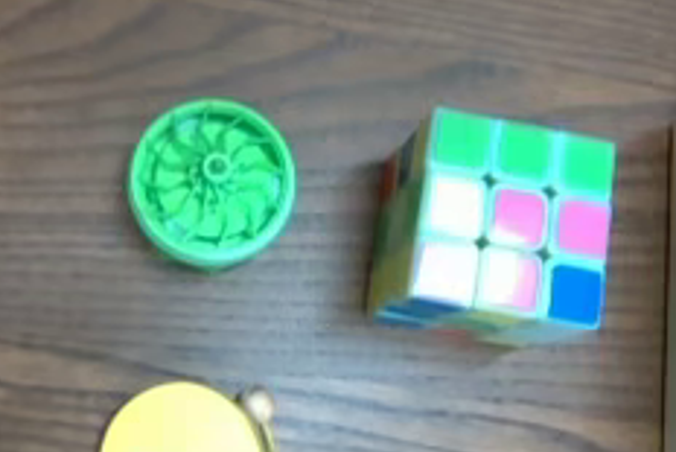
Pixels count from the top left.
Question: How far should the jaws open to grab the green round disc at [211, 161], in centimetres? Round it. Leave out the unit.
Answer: 5

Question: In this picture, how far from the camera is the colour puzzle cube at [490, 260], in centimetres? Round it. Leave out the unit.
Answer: 26

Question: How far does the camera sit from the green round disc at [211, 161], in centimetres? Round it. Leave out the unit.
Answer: 29

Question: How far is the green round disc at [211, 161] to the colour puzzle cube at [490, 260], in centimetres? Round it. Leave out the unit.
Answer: 9

